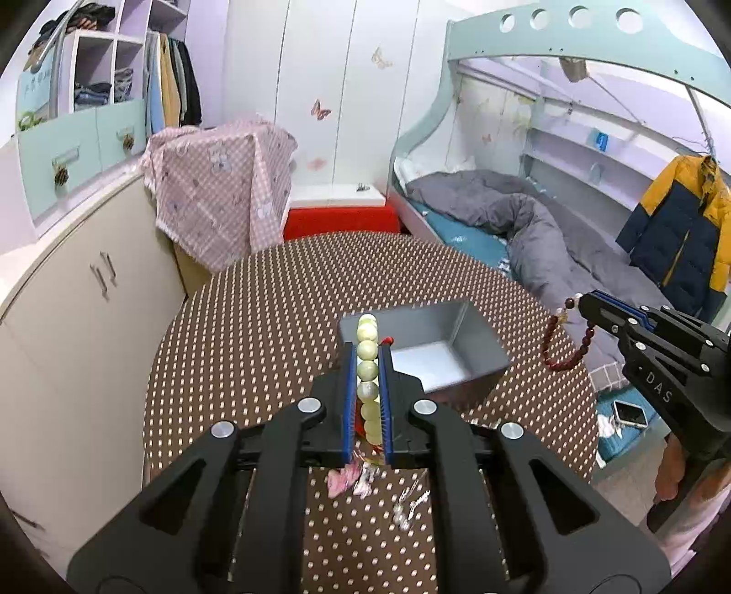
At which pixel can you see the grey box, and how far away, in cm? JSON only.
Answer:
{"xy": [439, 361], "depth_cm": 30.0}

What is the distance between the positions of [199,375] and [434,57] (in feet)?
6.475

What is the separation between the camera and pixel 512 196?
1.108m

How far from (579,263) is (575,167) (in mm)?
920

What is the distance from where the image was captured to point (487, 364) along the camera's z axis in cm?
25.6

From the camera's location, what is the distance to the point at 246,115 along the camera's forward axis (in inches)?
52.69

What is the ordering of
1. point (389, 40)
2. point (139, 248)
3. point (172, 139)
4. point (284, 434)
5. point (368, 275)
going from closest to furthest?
1. point (284, 434)
2. point (368, 275)
3. point (139, 248)
4. point (172, 139)
5. point (389, 40)

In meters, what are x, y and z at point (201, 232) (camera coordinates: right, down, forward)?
(-0.671, -0.203, 0.995)

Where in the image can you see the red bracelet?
(564, 338)

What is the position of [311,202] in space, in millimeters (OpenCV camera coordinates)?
(-301, -442, 1497)

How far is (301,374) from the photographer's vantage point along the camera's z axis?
273mm

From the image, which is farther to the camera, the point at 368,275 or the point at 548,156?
the point at 548,156

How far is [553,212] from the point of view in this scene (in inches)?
48.86

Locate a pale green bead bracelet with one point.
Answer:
[368,366]

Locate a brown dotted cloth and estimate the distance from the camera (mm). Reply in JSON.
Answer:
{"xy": [274, 329], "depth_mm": 320}

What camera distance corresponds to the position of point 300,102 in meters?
1.386

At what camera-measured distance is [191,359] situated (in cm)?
26.3

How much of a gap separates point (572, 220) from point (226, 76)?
2.063m

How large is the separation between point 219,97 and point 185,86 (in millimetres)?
272

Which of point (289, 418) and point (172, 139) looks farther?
point (172, 139)

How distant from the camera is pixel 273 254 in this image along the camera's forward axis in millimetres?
447
